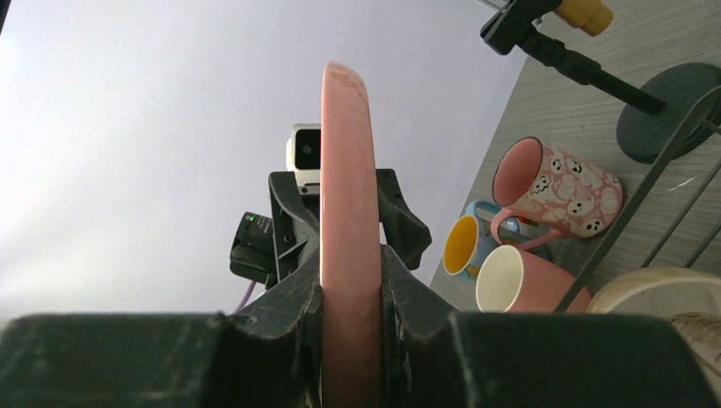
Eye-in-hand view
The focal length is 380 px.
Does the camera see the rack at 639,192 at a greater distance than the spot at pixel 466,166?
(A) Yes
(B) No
B

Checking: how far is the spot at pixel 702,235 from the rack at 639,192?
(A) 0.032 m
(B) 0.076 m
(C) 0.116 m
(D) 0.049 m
C

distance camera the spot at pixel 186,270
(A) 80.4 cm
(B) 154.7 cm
A

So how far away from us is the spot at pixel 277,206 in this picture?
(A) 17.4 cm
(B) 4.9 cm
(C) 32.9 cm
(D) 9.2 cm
C

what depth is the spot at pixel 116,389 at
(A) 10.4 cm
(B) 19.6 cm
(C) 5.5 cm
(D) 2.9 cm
D

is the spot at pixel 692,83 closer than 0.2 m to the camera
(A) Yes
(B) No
B

